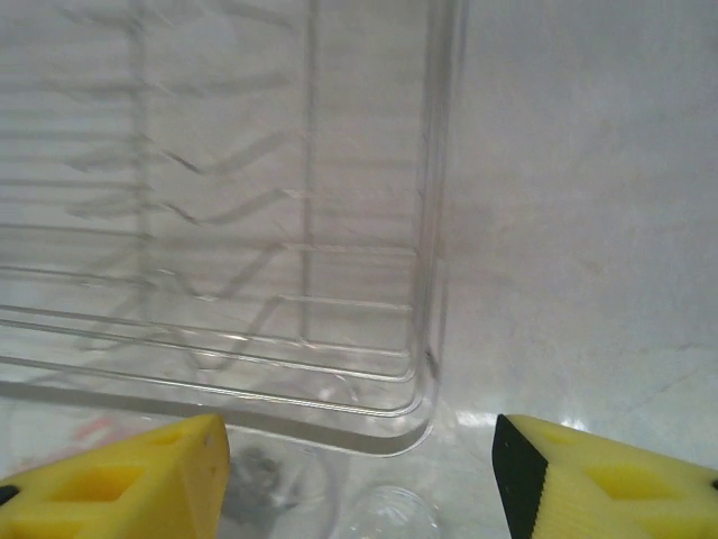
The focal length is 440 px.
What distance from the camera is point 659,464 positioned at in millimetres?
68

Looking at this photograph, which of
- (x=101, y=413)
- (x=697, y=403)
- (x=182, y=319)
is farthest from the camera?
(x=101, y=413)

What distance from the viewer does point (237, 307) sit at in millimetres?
296

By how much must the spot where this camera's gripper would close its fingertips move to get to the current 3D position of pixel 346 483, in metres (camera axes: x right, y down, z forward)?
(-0.007, 0.107, 0.201)

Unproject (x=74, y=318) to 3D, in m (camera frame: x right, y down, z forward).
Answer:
(-0.211, 0.036, 0.330)

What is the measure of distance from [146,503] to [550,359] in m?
0.239

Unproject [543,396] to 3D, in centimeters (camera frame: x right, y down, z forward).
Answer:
(11.1, 7.3, 25.6)

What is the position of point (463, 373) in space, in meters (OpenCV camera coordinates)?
(0.066, 0.062, 0.265)

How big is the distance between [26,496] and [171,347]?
266 millimetres

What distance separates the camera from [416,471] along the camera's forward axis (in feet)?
0.921

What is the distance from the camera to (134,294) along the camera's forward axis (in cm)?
31.4

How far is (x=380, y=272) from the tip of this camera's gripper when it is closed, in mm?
180

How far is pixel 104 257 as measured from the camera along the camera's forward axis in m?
0.315

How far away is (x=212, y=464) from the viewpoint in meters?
0.084

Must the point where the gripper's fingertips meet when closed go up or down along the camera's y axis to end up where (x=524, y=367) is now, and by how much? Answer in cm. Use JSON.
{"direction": "down", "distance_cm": 2.1}

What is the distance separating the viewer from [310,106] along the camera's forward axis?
10.45 inches

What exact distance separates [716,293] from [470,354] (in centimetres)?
13.0

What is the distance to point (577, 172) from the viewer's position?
0.236m

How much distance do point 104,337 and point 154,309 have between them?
5.1 cm

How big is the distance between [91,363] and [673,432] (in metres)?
0.387

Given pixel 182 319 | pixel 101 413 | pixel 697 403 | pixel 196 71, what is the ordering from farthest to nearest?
pixel 101 413
pixel 182 319
pixel 196 71
pixel 697 403

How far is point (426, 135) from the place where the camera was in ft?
0.826

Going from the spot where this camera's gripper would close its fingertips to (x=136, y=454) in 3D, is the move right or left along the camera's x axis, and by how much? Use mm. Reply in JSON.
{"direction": "left", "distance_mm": 38}

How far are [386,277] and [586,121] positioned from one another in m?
0.138

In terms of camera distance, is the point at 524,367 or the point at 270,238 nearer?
the point at 524,367

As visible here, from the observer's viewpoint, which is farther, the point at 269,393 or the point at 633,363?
the point at 269,393

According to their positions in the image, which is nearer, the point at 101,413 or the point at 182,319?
the point at 182,319
